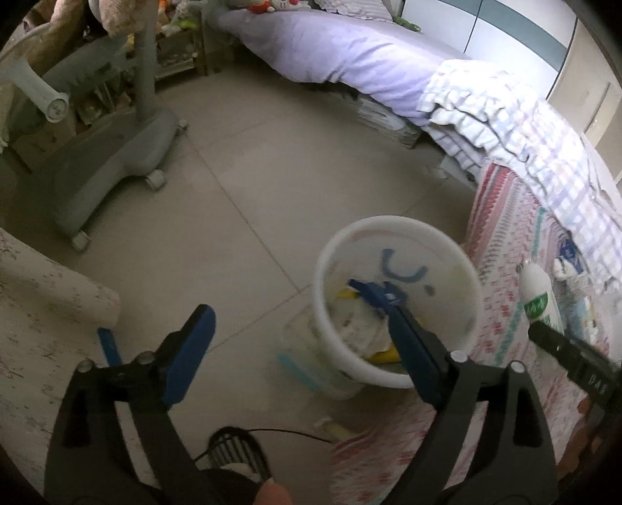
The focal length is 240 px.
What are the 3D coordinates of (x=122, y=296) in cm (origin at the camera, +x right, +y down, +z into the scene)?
(-43.8, 12.6, 45.5)

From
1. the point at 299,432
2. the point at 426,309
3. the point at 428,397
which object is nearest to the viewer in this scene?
the point at 428,397

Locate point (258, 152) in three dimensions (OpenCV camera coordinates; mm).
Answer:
(-137, -294, 719)

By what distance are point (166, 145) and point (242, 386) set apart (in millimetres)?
702

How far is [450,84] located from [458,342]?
1.632 feet

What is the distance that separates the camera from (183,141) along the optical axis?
28.62 inches

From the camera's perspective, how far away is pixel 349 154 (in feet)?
2.47

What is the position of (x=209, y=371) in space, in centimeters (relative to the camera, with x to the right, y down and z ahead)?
(-18.6, 25.6, 40.7)

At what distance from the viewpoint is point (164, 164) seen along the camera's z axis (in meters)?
0.67

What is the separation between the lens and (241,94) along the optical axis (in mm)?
926

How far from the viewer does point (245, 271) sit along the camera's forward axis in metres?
0.52

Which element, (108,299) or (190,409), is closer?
(108,299)

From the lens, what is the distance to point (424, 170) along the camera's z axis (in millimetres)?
762

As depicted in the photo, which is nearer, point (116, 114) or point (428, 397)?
point (428, 397)

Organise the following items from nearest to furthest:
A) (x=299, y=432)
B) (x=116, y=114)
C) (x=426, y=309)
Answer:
(x=426, y=309) → (x=299, y=432) → (x=116, y=114)

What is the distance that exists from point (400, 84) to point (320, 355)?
647mm

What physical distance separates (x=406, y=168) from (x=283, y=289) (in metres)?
0.60

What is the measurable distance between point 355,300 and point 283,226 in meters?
0.33

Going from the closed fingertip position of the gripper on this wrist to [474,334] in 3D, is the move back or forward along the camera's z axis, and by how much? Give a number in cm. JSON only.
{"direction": "forward", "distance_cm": 4.2}

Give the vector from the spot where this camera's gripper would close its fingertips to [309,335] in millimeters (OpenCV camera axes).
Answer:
(12, 104, 219)

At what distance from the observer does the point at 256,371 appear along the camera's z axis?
0.42 meters

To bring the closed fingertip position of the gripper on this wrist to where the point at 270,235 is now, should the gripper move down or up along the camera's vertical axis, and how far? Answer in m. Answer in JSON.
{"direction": "up", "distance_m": 0.056}

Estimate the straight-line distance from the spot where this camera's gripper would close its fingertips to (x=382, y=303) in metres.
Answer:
0.19

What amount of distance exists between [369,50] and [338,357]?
73.6cm

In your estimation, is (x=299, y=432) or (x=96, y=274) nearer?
(x=299, y=432)

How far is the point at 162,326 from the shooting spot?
1.442 feet

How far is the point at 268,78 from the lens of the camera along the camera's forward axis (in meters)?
1.03
